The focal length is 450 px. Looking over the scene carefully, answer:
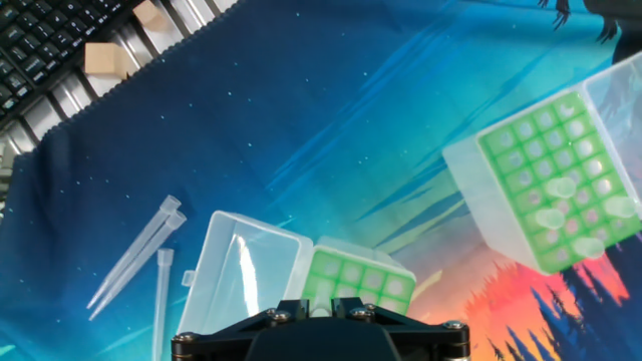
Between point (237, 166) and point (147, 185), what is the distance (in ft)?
0.32

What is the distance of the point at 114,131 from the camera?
1.604ft

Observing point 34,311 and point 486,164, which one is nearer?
point 486,164

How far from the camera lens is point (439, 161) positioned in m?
0.49

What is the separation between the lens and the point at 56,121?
1.611ft

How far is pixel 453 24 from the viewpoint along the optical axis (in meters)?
0.49

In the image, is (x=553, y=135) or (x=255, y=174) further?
(x=255, y=174)

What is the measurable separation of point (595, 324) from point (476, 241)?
0.517 ft

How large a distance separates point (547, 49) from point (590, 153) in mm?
180

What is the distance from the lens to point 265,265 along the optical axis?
1.570 feet

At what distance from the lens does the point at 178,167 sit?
49.0cm

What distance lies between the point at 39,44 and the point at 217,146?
0.21 m

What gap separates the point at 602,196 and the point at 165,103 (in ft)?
1.39

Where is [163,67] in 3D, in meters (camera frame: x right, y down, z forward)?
(-0.174, -0.128, 0.488)

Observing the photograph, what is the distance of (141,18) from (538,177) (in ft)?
1.34

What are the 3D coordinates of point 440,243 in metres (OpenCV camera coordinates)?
(0.126, 0.061, 0.491)

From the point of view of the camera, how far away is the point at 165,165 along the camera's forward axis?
1.606ft

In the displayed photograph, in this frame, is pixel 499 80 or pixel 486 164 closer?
pixel 486 164

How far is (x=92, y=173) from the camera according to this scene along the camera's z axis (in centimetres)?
48.9

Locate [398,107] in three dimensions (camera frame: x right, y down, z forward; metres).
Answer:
(0.080, -0.086, 0.490)

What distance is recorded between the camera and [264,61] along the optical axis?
488 millimetres
